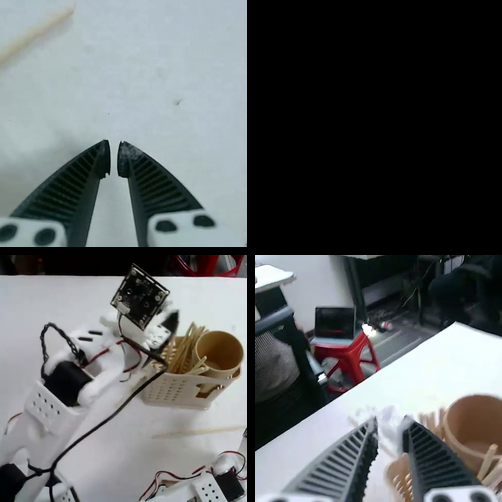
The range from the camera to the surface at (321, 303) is 2.24 m.
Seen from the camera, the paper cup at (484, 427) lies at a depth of 0.26 m.
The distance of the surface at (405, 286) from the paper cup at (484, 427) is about 2.41 m.
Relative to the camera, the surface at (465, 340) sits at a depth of 0.64 m.
